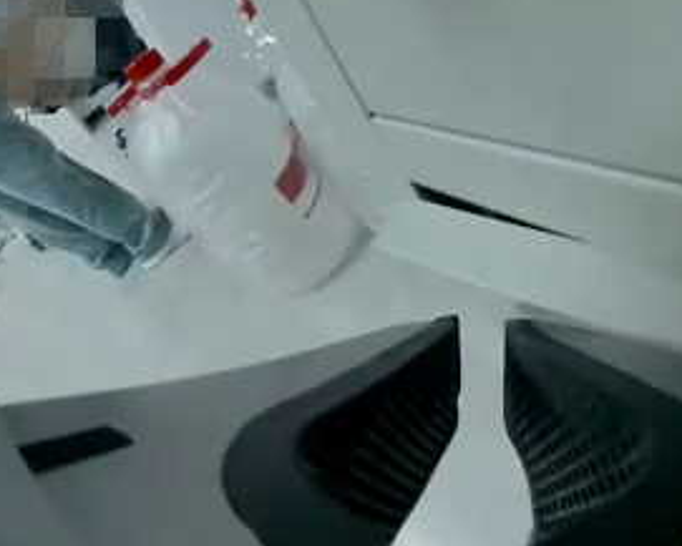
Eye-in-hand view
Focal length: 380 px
How much larger is the depth of pixel column 192, row 44 than that of pixel column 288, row 257? (Unit: meters)
Answer:
0.312
Estimate, in the real 3D scene, the distance from pixel column 192, row 44 to pixel column 142, row 300. (Unit: meters)
Answer:
0.808
Which one's nearer, pixel column 255, row 220 or pixel column 132, row 252?
Answer:
pixel column 255, row 220
Please determine how far apart pixel column 144, row 285 and pixel column 174, row 137 are. (Unit: meters)
Answer:
0.866
How far from the camera would you say pixel column 174, row 137 is? (Unit: meters)
Answer:
0.581
